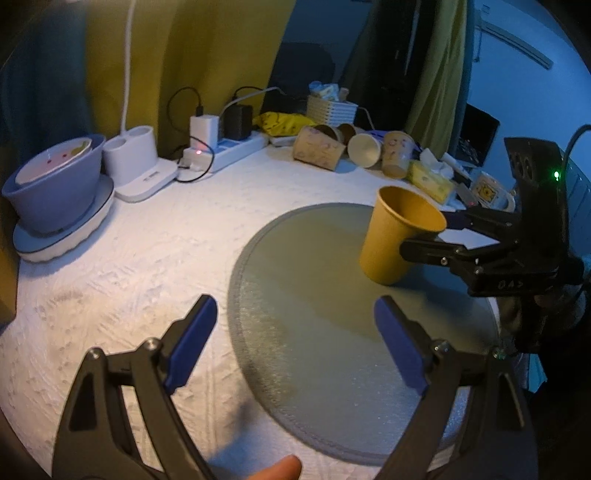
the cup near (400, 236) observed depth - 0.17 m.
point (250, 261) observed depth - 0.20 m.
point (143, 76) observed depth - 0.20 m.
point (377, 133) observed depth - 0.56 m.
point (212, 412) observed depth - 0.10 m.
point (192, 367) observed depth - 0.08 m.
